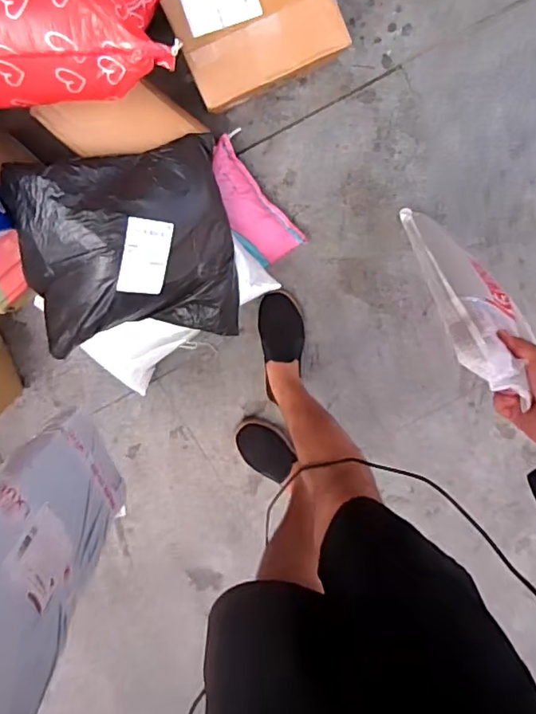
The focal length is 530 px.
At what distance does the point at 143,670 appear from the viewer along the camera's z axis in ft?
4.78

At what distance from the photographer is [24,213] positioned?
0.84 meters

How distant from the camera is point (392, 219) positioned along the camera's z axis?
109.3 cm

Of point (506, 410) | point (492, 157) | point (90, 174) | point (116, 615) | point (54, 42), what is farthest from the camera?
point (116, 615)

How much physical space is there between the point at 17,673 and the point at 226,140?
83.5 centimetres

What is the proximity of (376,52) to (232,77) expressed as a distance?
13.08 inches

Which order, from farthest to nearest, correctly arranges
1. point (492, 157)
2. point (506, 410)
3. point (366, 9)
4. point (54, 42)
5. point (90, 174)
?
point (492, 157), point (366, 9), point (90, 174), point (54, 42), point (506, 410)

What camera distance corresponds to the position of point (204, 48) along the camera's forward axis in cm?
82.7

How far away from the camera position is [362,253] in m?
1.12

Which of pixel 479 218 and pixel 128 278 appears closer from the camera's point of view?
pixel 128 278

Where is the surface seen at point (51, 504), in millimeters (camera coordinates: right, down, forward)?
(-276, 171, 738)

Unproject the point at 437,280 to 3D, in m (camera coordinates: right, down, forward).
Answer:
(0.234, -0.116, 0.713)

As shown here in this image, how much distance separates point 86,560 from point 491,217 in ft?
3.18

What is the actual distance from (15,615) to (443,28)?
45.55 inches

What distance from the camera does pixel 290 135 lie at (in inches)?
39.86

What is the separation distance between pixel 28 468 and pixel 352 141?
0.82m

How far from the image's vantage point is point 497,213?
108.9cm

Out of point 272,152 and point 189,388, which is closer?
point 272,152

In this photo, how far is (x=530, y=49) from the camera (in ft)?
3.20

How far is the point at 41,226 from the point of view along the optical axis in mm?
849

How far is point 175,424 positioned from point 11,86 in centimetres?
76.2

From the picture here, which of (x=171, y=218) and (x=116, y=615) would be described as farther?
(x=116, y=615)

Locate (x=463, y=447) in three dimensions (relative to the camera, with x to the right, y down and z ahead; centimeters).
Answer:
(46.1, 18.6, 129.8)
